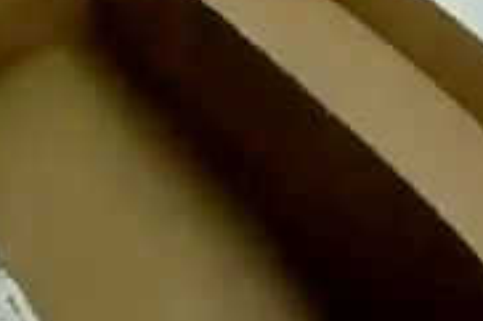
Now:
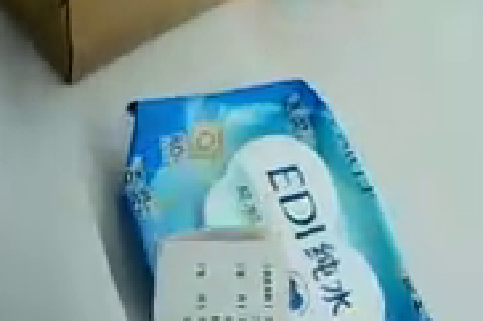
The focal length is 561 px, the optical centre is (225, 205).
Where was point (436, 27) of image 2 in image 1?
out of view
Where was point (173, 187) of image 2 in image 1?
out of view
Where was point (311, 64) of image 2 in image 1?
out of view
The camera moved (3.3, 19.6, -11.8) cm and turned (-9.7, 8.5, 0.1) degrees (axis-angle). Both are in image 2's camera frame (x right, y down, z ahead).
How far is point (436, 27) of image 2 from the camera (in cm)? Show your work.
Same point in image 1: out of view, so can't triangulate
Depth by eye ≈ 39.1 cm
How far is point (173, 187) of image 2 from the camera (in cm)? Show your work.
Same point in image 1: out of view, so can't triangulate
Depth by eye ≈ 25.4 cm
